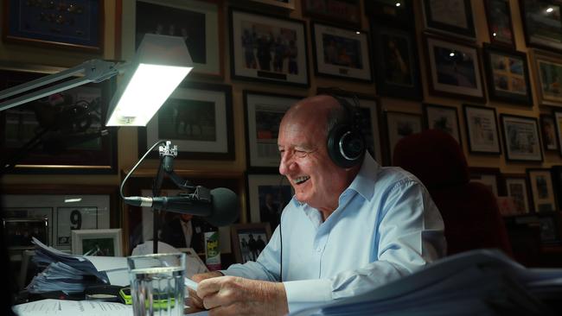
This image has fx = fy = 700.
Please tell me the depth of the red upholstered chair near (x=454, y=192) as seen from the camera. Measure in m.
The depth is 1.961 metres.
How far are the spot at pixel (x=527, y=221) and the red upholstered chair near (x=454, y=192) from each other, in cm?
Estimated: 66.2 centimetres.
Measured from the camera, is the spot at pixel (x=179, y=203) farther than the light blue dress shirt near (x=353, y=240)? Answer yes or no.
no
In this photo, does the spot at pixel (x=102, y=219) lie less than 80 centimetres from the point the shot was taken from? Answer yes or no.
no
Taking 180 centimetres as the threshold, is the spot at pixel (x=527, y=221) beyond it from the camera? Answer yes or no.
yes
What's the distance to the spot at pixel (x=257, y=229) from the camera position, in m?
Depth: 2.168 metres.
